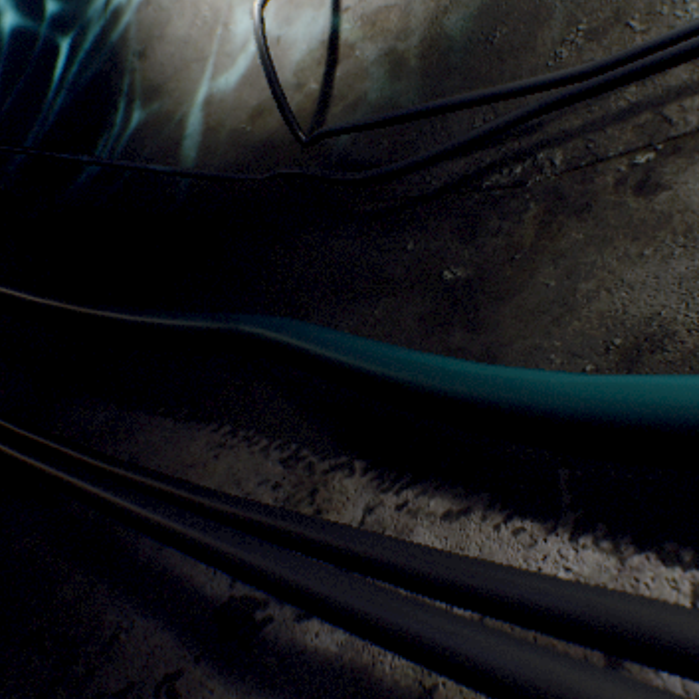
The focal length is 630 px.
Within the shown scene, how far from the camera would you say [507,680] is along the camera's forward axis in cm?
66

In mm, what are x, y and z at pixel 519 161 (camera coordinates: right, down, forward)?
(499, -548, 1760)

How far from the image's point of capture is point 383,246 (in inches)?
75.3

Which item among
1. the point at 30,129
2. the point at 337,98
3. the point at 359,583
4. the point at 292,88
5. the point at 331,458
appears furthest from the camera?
the point at 30,129

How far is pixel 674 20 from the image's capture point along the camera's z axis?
1515 mm

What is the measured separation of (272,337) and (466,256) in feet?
1.81

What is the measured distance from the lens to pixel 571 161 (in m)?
1.59

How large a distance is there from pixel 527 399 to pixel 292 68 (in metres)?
2.40

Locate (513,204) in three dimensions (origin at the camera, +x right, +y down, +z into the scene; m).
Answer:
(0.45, -0.40, 1.67)

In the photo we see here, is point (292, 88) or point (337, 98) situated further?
point (292, 88)

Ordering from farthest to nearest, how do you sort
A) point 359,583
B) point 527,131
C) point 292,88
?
point 292,88 → point 527,131 → point 359,583

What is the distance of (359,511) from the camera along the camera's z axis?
49.0 inches

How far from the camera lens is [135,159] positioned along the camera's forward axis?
3391 millimetres

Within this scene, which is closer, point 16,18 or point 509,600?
point 509,600

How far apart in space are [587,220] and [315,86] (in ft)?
5.48

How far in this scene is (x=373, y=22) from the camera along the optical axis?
2.50m

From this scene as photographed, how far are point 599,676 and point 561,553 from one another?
27cm

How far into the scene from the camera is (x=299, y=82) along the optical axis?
2769 mm

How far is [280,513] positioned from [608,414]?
0.64 m

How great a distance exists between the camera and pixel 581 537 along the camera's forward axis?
87cm

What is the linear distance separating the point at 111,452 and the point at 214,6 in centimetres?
248

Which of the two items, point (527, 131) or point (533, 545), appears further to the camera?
point (527, 131)

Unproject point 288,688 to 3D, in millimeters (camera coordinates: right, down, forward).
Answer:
(-88, 522, 1039)
